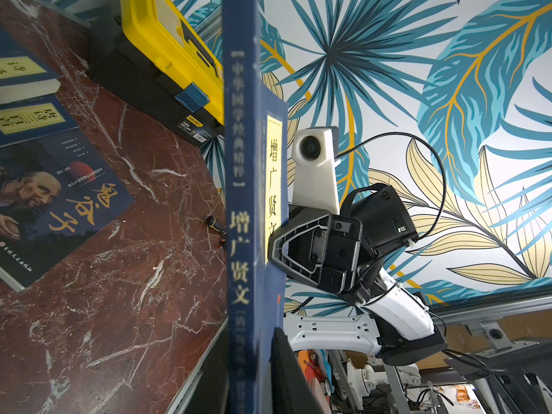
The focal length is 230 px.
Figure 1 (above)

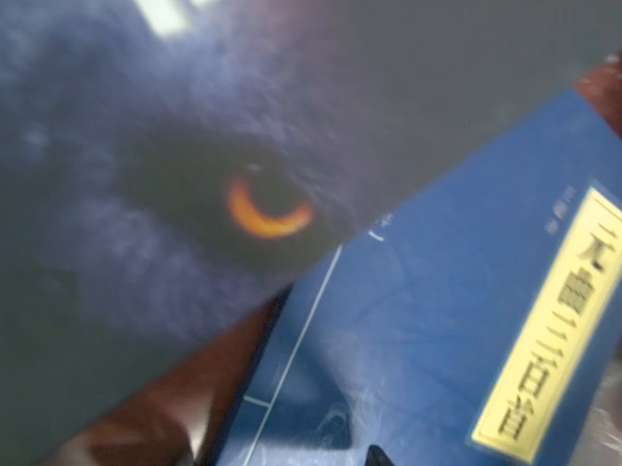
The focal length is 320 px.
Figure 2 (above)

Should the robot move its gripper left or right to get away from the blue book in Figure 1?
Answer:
Right
